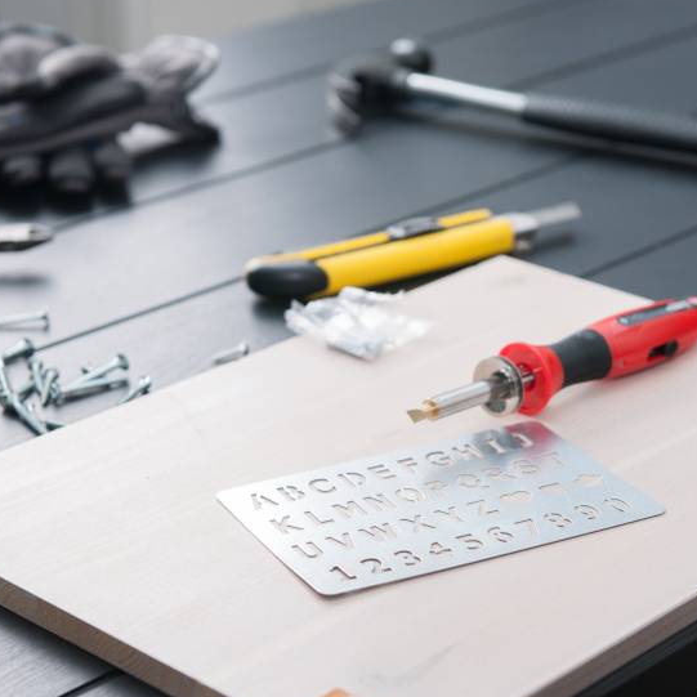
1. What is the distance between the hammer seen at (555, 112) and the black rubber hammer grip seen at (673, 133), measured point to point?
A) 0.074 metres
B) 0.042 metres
A
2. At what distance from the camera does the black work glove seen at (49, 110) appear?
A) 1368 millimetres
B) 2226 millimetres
A
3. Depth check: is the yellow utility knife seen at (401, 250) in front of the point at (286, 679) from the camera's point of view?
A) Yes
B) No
B
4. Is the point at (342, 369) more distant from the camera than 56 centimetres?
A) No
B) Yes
B
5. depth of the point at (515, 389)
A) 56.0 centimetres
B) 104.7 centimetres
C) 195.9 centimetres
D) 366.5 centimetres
B
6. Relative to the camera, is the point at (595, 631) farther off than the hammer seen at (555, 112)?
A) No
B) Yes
A
